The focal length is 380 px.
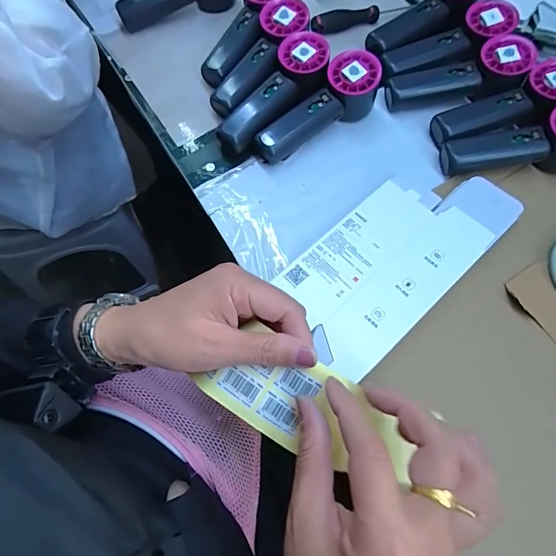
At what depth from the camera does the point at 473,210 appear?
387 millimetres

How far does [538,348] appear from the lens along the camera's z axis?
1.187ft

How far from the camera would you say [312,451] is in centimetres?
21.6

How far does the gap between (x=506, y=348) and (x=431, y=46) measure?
35.8 centimetres

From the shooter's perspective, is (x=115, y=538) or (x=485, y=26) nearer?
(x=115, y=538)

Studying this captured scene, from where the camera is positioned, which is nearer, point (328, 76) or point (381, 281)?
point (381, 281)

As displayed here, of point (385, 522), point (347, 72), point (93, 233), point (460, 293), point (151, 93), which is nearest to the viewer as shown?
point (385, 522)

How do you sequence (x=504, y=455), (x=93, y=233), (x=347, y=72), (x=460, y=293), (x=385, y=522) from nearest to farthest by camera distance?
(x=385, y=522) → (x=504, y=455) → (x=460, y=293) → (x=347, y=72) → (x=93, y=233)

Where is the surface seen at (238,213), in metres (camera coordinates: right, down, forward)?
(-0.043, -0.070, 0.414)

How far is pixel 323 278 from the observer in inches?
14.25

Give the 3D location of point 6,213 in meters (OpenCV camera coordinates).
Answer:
(-0.398, -0.095, 0.561)

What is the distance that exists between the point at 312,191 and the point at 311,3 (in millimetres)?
327

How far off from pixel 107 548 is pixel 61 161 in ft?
1.80

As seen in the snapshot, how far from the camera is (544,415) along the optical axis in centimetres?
34.5

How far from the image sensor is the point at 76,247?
762 millimetres

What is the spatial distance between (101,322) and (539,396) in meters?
0.38

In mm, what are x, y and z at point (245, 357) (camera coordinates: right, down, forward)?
(-21, 50, 241)

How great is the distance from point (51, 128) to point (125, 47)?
0.498 feet

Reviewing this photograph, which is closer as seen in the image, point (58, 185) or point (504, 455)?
point (504, 455)

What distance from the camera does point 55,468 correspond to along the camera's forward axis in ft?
0.61

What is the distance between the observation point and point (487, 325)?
36.7 cm

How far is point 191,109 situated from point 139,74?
9.7 centimetres

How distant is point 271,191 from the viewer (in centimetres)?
42.6
